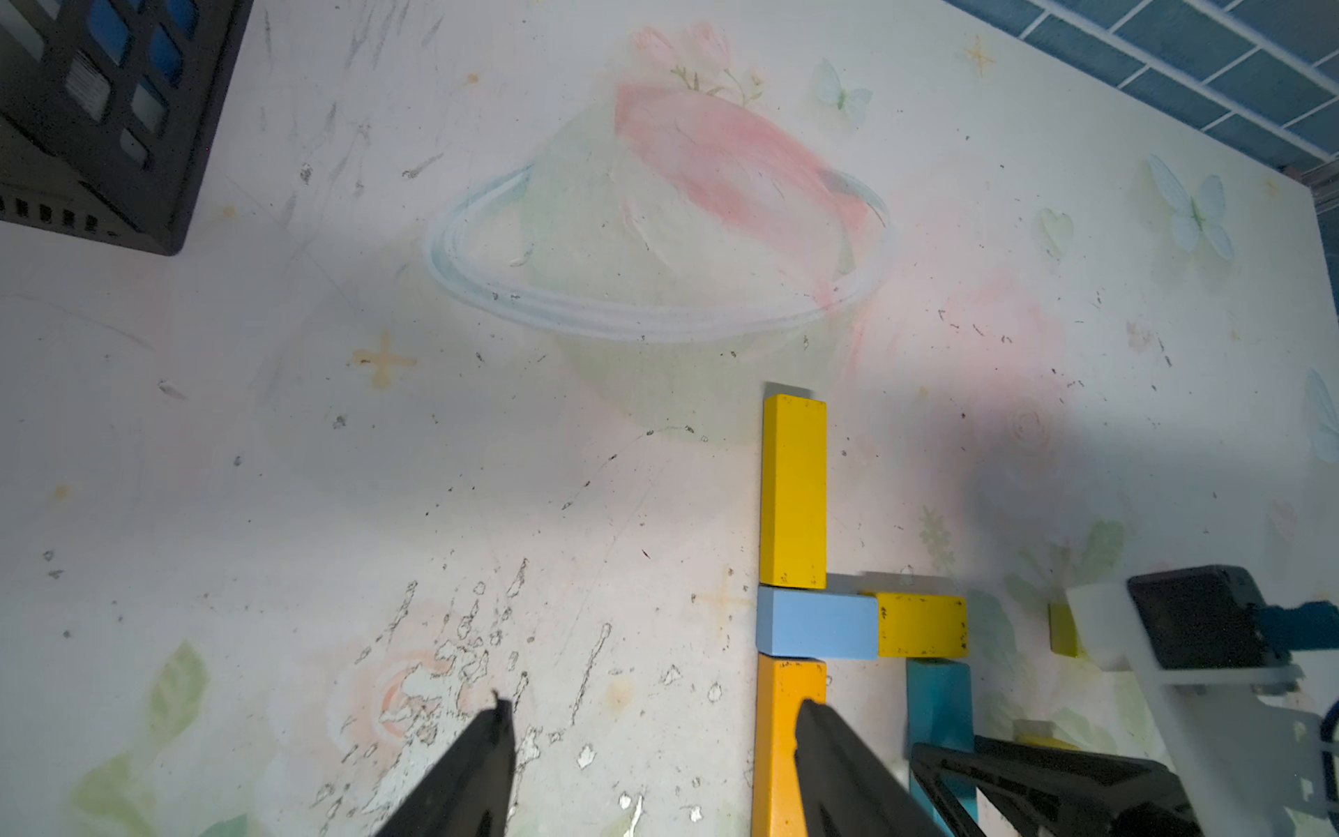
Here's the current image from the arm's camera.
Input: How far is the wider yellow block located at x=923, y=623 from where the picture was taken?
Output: 24 centimeters
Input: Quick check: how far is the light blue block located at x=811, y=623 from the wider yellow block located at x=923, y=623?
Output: 7 centimeters
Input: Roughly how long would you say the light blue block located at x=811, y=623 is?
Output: 6 centimeters
